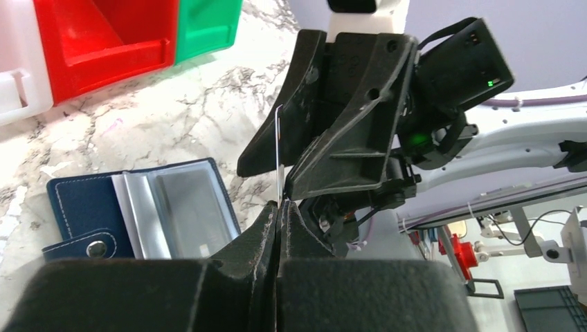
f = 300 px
[INFO] closer one (the surface at x=455, y=57, the surface at x=391, y=52): The surface at x=391, y=52
[INFO] more remote of the surface at x=109, y=88 and the surface at x=321, y=32: The surface at x=109, y=88
[INFO] estimated depth of the surface at x=160, y=227: 242 millimeters
[INFO] measured depth of the surface at x=33, y=272: 180 millimeters
